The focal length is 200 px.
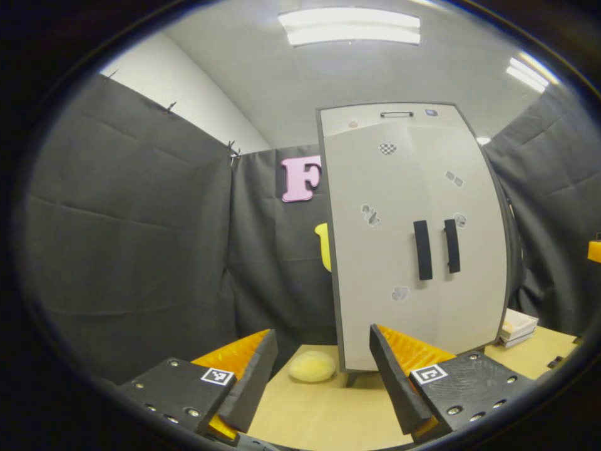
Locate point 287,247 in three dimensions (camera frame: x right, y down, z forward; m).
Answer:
(-0.078, 0.143, 1.128)

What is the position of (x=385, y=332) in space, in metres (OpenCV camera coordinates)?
(0.060, 0.090, 0.118)

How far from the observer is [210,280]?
0.967 m

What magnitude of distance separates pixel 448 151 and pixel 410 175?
7.05 inches

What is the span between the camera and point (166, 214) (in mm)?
805

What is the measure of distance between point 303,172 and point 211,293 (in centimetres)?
100.1

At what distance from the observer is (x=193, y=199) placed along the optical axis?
3.273 ft

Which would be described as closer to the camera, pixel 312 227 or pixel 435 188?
pixel 435 188

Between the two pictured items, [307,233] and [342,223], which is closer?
[342,223]

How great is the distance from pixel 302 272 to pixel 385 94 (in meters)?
2.702

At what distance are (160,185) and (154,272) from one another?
45.8 centimetres

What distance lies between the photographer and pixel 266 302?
3.487ft

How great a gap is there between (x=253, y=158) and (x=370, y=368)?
4.977 feet

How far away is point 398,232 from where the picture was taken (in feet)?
1.492

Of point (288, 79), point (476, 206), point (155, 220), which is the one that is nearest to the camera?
point (476, 206)

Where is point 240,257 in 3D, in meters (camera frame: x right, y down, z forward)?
(-0.361, 0.214, 1.137)

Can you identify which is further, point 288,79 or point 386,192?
point 288,79

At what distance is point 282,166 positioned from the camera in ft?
4.352

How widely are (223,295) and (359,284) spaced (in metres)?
0.843

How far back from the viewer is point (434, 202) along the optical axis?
437 millimetres

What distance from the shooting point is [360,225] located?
1.639ft

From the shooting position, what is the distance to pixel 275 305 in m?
1.054

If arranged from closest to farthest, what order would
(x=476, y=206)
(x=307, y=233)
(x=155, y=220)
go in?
(x=476, y=206) < (x=155, y=220) < (x=307, y=233)
